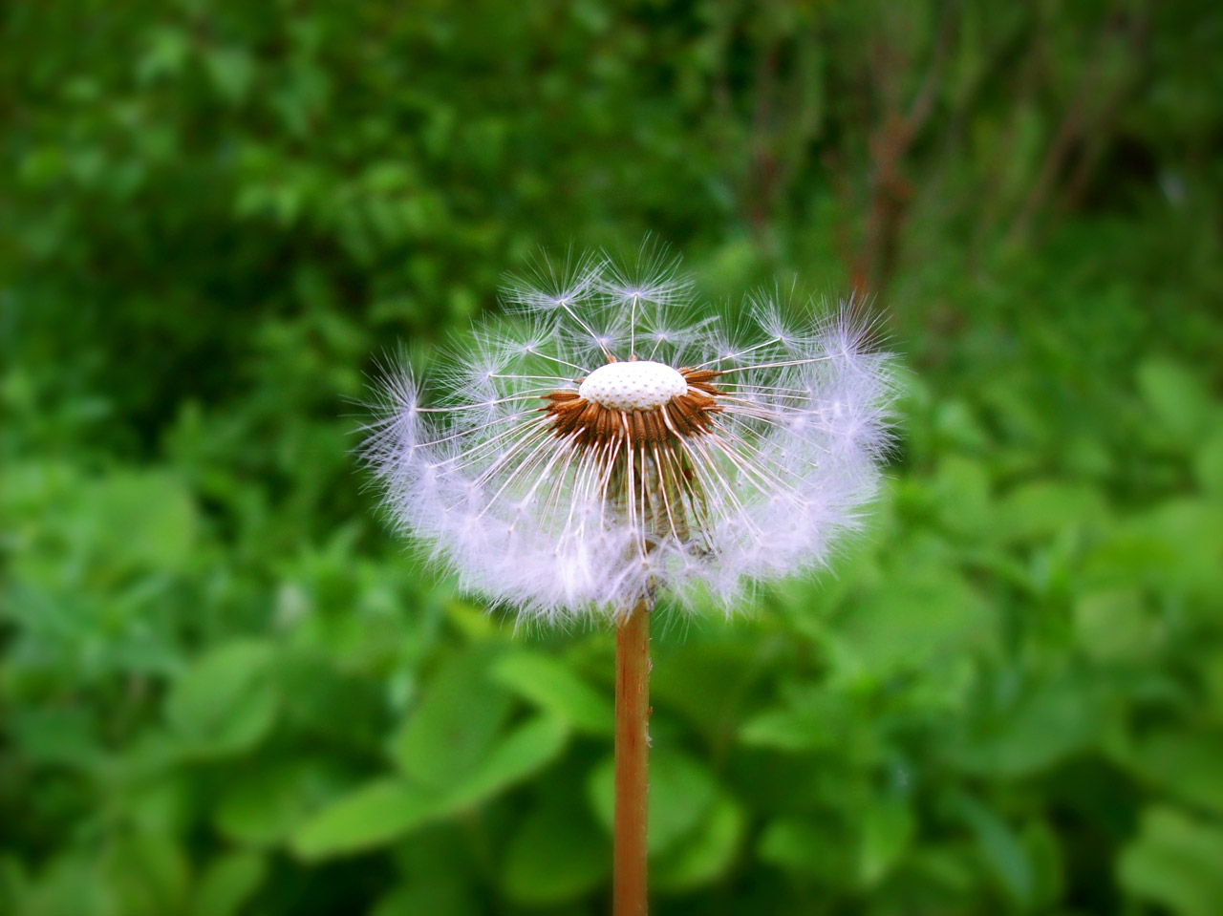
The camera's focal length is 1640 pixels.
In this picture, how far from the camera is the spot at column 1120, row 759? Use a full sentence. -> Along the camera's viewing axis, the spot at column 1120, row 759 is 33.4 centimetres out.
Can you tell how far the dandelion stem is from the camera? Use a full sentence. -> From where the picture was taken, the dandelion stem is about 12.4 centimetres away.
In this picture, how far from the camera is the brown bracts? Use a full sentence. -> Along the camera's viewing axis, the brown bracts are 13.6 centimetres out.
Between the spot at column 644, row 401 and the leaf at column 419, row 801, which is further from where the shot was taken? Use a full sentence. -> Measured from the camera, the farther of the leaf at column 419, row 801 and the spot at column 644, row 401 is the leaf at column 419, row 801.
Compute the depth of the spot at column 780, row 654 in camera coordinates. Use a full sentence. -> The distance from the camera to the spot at column 780, row 654 is 30.7 centimetres.
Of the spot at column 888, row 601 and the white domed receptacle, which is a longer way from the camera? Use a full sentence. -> Measured from the camera, the farther of the spot at column 888, row 601 and the white domed receptacle is the spot at column 888, row 601.
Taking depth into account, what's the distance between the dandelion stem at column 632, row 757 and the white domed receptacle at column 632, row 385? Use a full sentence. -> Measured point to point, the dandelion stem at column 632, row 757 and the white domed receptacle at column 632, row 385 are 3.0 centimetres apart.
